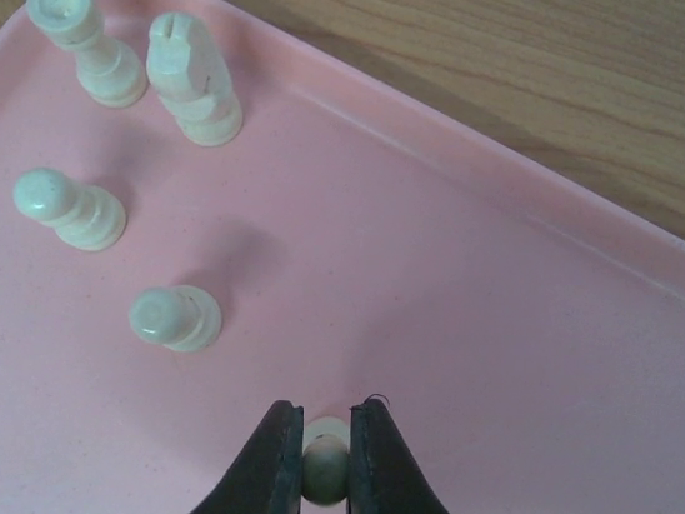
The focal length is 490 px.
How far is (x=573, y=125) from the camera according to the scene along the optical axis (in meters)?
0.133

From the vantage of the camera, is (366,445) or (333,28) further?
(333,28)

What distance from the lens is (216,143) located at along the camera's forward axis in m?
0.125

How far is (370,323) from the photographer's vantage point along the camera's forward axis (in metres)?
0.120

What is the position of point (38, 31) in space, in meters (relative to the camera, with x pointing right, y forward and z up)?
(-0.078, 0.121, 0.058)

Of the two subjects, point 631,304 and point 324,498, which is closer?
point 324,498

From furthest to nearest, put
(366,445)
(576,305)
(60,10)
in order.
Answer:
(576,305)
(60,10)
(366,445)

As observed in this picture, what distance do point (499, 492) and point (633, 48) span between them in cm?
12.3

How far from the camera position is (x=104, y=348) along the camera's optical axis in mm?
117

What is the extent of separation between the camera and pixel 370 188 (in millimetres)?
125

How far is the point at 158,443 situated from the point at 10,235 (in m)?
0.064

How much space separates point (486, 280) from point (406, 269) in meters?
0.020

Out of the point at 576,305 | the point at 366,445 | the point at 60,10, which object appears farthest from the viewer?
the point at 576,305

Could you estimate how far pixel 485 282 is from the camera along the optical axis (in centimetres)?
12.2

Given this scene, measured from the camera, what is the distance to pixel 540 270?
0.123 meters

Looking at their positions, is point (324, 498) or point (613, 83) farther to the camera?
point (613, 83)

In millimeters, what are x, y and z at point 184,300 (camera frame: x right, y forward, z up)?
(-32, 99, -9)

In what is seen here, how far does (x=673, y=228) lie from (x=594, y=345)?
0.039m

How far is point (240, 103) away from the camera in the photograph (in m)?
0.128

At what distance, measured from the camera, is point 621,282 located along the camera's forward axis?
123mm

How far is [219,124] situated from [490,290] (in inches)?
3.07

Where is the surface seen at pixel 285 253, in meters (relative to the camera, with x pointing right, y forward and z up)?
(-0.014, 0.122, 0.001)

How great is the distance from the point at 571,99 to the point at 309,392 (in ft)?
0.342
